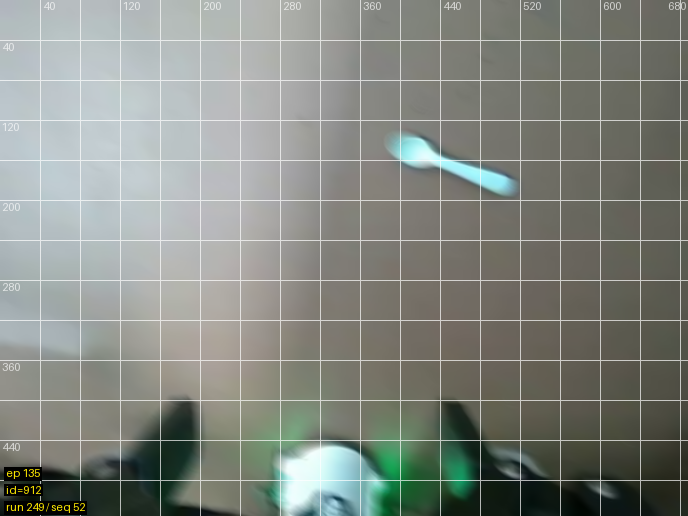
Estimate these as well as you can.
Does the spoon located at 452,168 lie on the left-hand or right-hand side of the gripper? right
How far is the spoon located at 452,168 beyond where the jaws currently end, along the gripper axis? 36.5 cm
